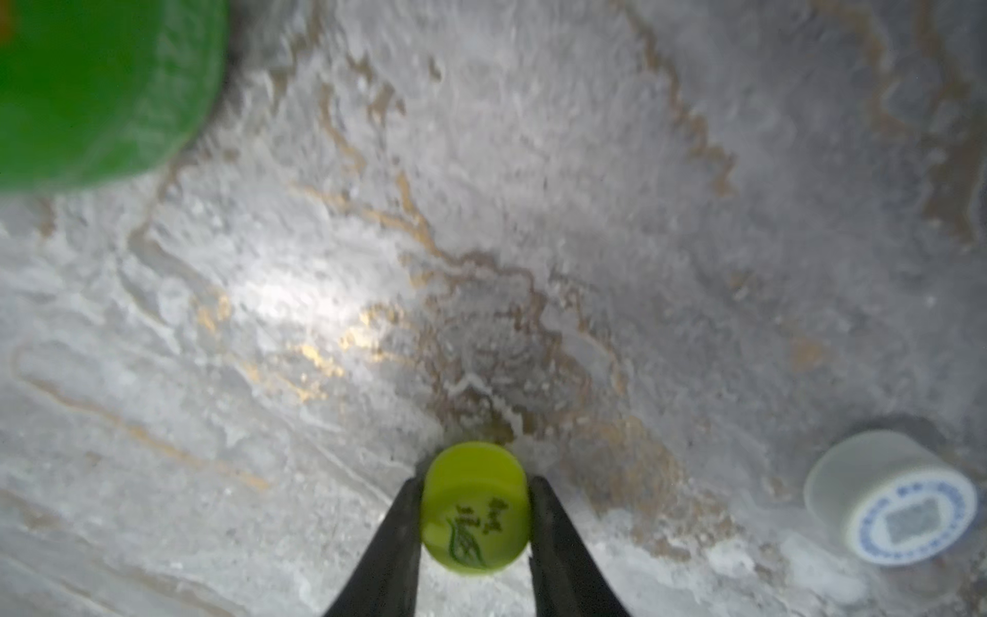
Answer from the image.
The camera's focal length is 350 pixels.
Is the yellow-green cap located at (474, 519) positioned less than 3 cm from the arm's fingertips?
Yes
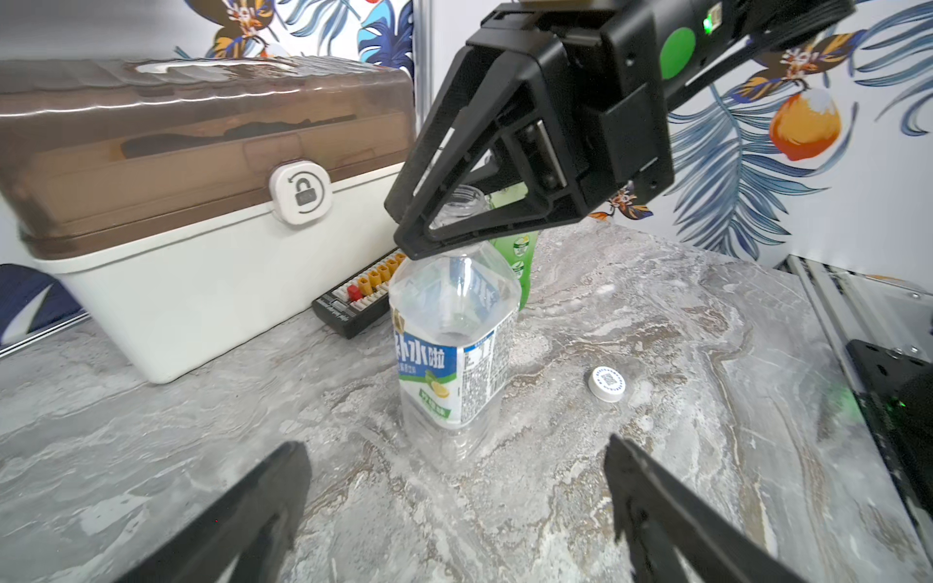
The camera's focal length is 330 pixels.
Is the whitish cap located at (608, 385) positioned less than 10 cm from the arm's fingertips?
No
